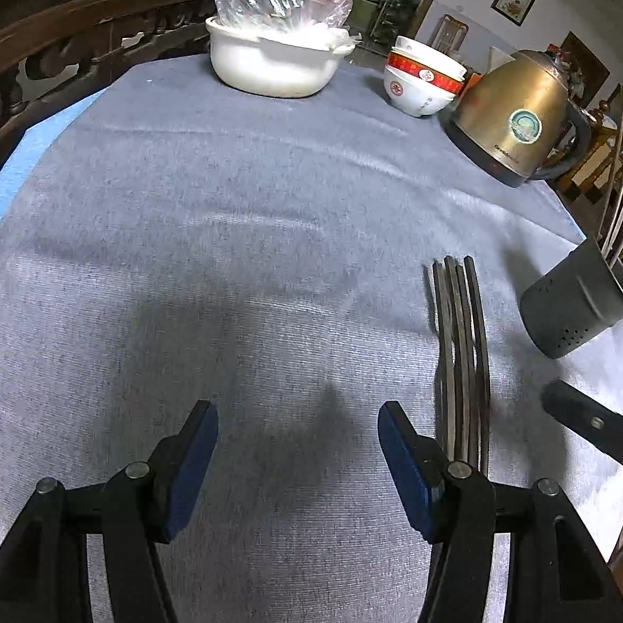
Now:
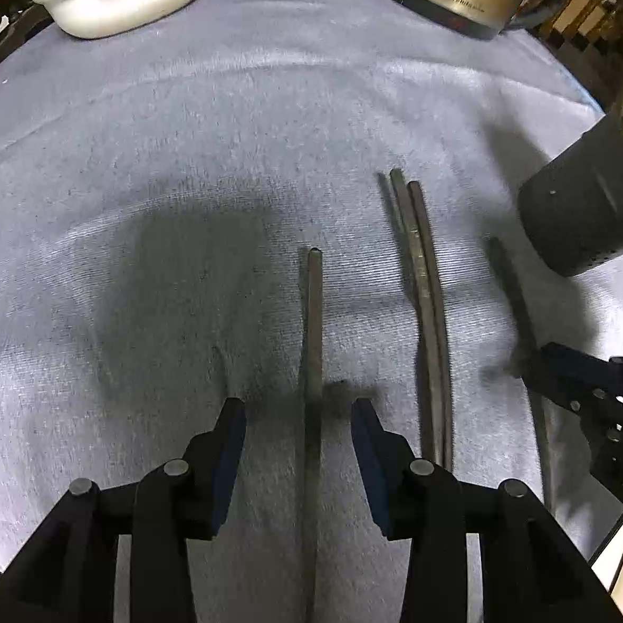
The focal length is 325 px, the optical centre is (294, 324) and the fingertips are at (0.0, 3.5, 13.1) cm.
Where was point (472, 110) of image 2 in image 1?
[497, 237]
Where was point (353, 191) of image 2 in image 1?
[416, 268]
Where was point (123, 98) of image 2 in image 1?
[266, 145]
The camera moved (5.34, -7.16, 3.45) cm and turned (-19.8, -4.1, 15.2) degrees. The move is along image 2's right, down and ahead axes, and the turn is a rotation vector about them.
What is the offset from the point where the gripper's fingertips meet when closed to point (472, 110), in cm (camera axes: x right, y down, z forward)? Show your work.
Match in image 1: (497, 237)
Lens distortion: too large to triangulate
Estimated depth ~ 17.7 cm
Right of the camera ~ 13.4 cm
Down from the camera ~ -16.1 cm
From the fingertips = (right, down, depth) - fingertips = (13.4, -16.1, 17.7) - (0.0, 3.5, 13.1) = (13.4, -19.6, 4.6) cm
Would closing now pinch that exact spot? no
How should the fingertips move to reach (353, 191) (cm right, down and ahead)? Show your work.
Match in image 1: (416, 268)
Lens distortion: small
Without the rotation = (416, 268) rotated by (19.8, 4.1, -15.2) degrees = (425, 95)
Disparity in y = 95 - 191 = -96 px
Pixels from centre = 95 - 324 = -229 px
Depth = (focal length * move down - pixels from centre * move ahead) / disparity = (325 * (-7.16) - (-229) * 3.45) / (-96) = (-2327 - (-790.05)) / (-96) = -1536.95 / (-96) = 16.0 cm
Right of the camera ~ 3.2 cm
Down from the camera ~ -7.0 cm
From the fingertips = (right, down, depth) - fingertips = (3.2, -7.0, 16.0) - (0.0, 3.5, 13.1) = (3.2, -10.5, 2.9) cm
Would closing now pinch that exact spot? no
